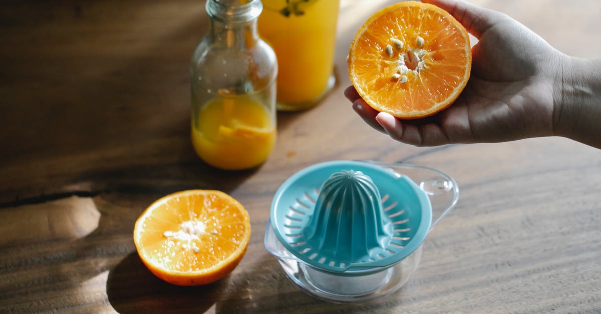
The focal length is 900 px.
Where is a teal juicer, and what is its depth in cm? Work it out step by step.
Location: (355, 226)
Edge pixels: (270, 253), (458, 191)
Size in pixels = √((458 − 270)² + (253 − 191)²) = 198 px
Physical size ≈ 13.1 cm
Distance from the camera = focal length × physical size ÷ size in pixels = 900 × 13.1 ÷ 198 = 59.5 cm
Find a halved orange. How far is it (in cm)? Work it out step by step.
Location: (192, 236)
Edge pixels: (135, 246), (250, 227)
Size in pixels = √((250 − 135)² + (246 − 227)²) = 117 px
Physical size ≈ 7.7 cm
Distance from the camera = focal length × physical size ÷ size in pixels = 900 × 7.7 ÷ 117 = 59.2 cm
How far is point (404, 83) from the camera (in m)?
0.592
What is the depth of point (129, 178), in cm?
67.3
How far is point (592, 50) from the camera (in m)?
0.803
